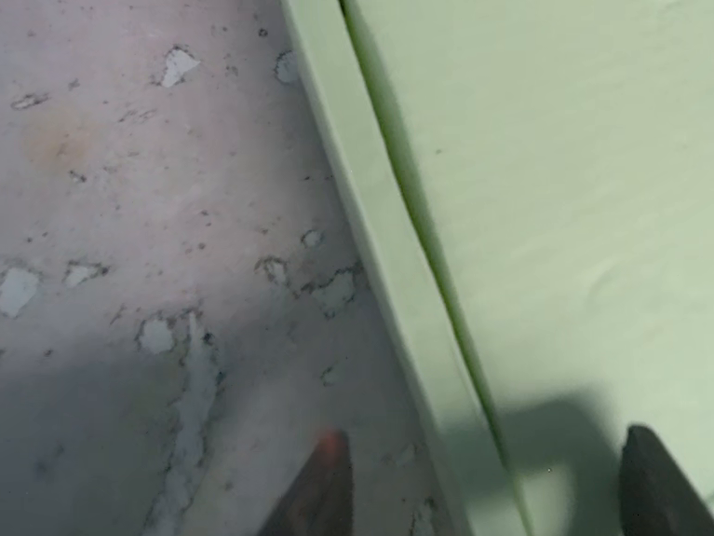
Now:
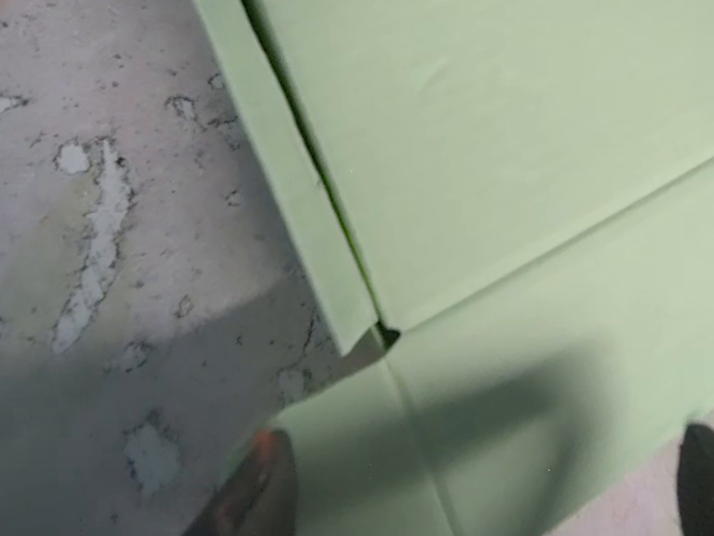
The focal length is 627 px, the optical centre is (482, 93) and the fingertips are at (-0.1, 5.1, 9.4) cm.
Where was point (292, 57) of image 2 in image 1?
[452, 255]
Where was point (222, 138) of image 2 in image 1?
[317, 305]
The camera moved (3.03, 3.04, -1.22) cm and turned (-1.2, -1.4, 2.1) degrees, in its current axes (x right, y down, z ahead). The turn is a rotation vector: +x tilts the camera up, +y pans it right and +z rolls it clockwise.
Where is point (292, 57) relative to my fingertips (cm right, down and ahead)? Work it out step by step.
Match in image 1: (452, 255)
Lens distortion: small
Corrected for the turn = (452, 255) rotated by (1.2, 1.4, -2.1) degrees = (473, 242)
Disparity in y = 242 - 57 = 185 px
Pixels from centre = 242 - 93 = 149 px
Depth = (focal length × move down - pixels from centre × move ahead) / disparity = (627 × 3.04 - 149 × (-1.22)) / 185 = (1906.08 - (-181.78)) / 185 = 2087.86 / 185 = 11.3 cm
Right of the camera = (x - centre x) × depth / focal length = (292 - 482) × 11.3 / 627 = -3.4 cm
Down from the camera = (y - centre y) × depth / focal length = (57 - 93) × 11.3 / 627 = -0.6 cm
From the fingertips = (right, down, depth) - fingertips = (-3.4, -0.6, 11.3) - (-0.1, 5.1, 9.4) = (-3.3, -5.7, 1.9) cm
Is that point where the fingertips would close? no
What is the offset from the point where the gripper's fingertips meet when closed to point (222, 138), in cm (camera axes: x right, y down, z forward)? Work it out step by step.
Match in image 1: (317, 305)
Lens distortion: small
Corrected for the turn = (317, 305) rotated by (1.2, 1.4, -2.1) degrees = (342, 295)
Disparity in y = 295 - 138 = 157 px
Pixels from centre = 295 - 93 = 202 px
Depth = (focal length × move down - pixels from centre × move ahead) / disparity = (627 × 3.04 - 202 × (-1.22)) / 157 = (1906.08 - (-246.44)) / 157 = 2152.52 / 157 = 13.7 cm
Right of the camera = (x - centre x) × depth / focal length = (222 - 482) × 13.7 / 627 = -5.7 cm
Down from the camera = (y - centre y) × depth / focal length = (138 - 93) × 13.7 / 627 = 1.0 cm
From the fingertips = (right, down, depth) - fingertips = (-5.7, 1.0, 13.7) - (-0.1, 5.1, 9.4) = (-5.6, -4.1, 4.3) cm
Is that point where the fingertips would close? no
